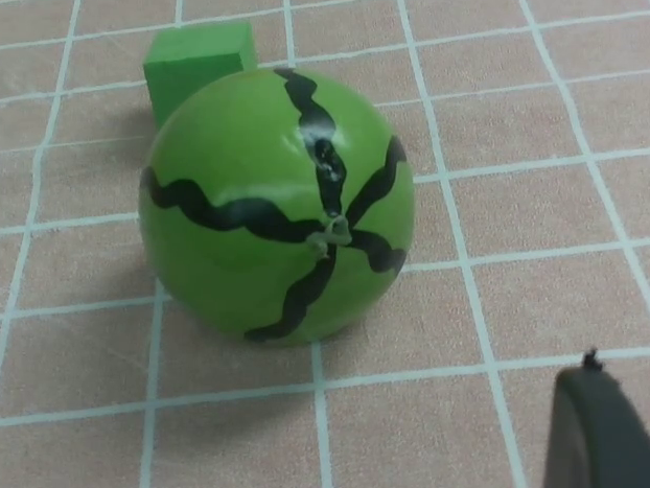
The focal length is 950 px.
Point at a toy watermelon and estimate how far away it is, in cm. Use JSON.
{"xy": [278, 189], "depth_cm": 23.3}
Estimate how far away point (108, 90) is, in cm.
39.1
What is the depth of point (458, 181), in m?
0.324
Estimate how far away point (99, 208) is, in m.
0.341
